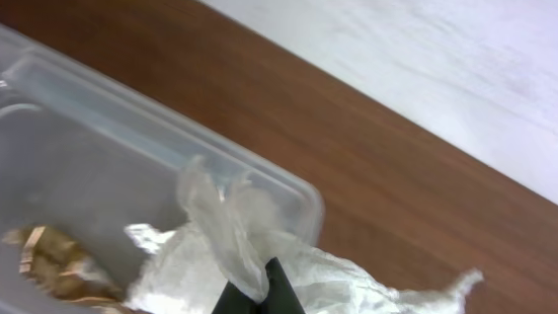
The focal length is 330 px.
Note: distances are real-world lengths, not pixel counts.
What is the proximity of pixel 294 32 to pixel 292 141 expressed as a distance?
12.8 cm

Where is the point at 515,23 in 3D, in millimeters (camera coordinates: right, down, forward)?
(197, -111, 281)

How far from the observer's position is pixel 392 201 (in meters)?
0.392

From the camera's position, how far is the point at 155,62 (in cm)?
36.9

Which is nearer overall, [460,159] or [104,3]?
[104,3]

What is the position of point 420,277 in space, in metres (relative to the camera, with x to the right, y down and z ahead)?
(0.157, 0.133, 0.371)

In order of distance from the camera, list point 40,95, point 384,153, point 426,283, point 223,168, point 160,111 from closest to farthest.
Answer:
1. point 160,111
2. point 223,168
3. point 40,95
4. point 426,283
5. point 384,153

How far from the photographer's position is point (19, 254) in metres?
0.274

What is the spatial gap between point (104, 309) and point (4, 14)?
330mm

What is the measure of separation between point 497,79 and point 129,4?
41.4 centimetres

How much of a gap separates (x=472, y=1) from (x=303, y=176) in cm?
22.2

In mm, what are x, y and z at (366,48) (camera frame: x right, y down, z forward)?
(95, -120, 366)

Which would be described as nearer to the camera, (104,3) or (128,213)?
(128,213)

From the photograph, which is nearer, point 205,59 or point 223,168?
point 223,168

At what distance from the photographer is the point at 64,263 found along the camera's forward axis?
0.270 m

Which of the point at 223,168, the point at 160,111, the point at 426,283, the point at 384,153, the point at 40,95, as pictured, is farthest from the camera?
the point at 384,153

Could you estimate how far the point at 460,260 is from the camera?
0.390 meters

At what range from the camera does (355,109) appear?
1.376ft

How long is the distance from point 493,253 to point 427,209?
0.319 ft

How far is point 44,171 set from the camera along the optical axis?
29.9 cm

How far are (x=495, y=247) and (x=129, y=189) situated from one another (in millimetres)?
428

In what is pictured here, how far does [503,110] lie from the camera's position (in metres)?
0.364

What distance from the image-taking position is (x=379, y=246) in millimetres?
369
